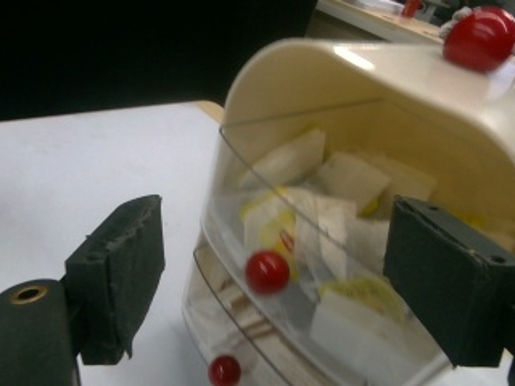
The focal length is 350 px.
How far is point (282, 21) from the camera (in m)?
1.233
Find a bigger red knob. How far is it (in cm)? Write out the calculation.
Position in the image: (483, 37)
Edge pixels: (454, 22), (509, 55)
Span in the image = √((509 - 454)² + (55 - 22)²) = 64 px
True span ≈ 2.4 cm
Distance = focal length · true span / span in the image = 350 · 2.4 / 64 = 13.1 cm
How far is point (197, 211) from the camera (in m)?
0.358
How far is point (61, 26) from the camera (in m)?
0.781
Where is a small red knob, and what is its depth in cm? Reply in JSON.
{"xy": [267, 271], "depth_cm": 15.4}
